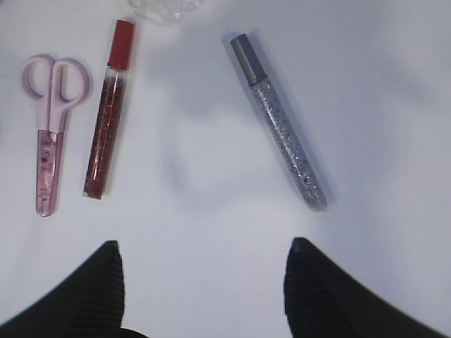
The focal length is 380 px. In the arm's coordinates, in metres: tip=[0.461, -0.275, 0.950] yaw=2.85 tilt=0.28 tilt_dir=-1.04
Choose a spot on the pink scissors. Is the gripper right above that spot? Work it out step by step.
Pink scissors: at (50, 130)
Spot straight below the gripper: (243, 155)
Gap right in the picture ≈ -0.145 m
Gap up in the picture ≈ 0.015 m
Picture right, in the arm's axes = (cos(yaw), sin(yaw)) = (cos(2.85), sin(2.85)) = (-0.958, 0.287)
Picture up, in the arm's axes = (-sin(yaw), cos(yaw)) = (-0.287, -0.958)
Move = gap right × picture right + gap up × picture up = -0.145 × (-0.958, 0.287) + 0.015 × (-0.287, -0.958) = (0.135, -0.056) m
Target = tip + move = (0.461, -0.275) + (0.135, -0.056) = (0.596, -0.331) m
Distance to move = √(0.135² + (-0.056)²) = 0.146 m
Lined up (within 0.02 m)? 0.146 ≥ 0.02, so no
